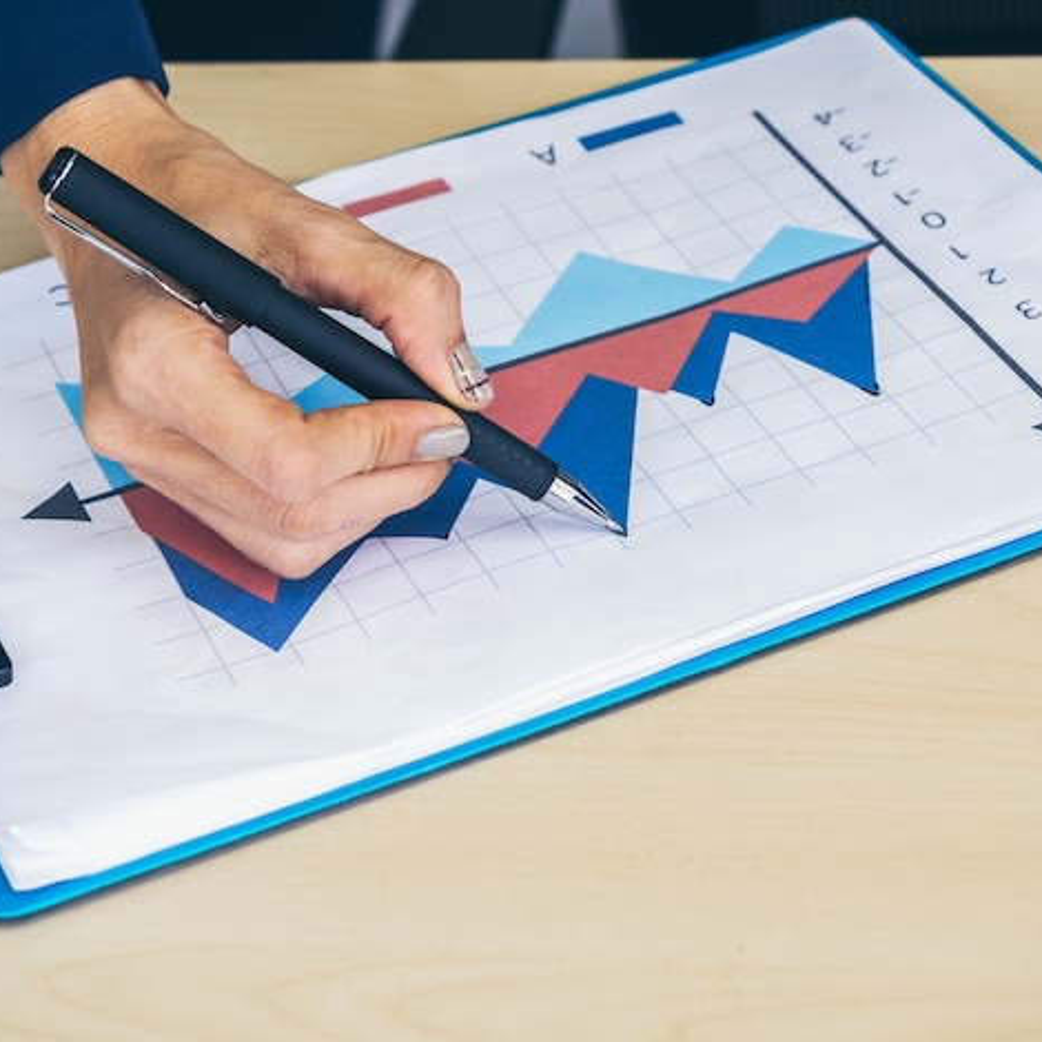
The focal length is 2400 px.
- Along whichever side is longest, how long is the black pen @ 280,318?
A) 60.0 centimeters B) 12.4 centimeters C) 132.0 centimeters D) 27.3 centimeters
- B)
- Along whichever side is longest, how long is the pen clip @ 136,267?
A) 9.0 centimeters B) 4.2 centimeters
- B)
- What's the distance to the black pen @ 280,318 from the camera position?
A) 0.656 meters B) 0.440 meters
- B)
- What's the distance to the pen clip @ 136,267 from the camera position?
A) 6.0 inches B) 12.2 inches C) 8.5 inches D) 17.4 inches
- D)
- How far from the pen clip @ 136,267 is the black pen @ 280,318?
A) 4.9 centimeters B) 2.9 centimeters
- B)
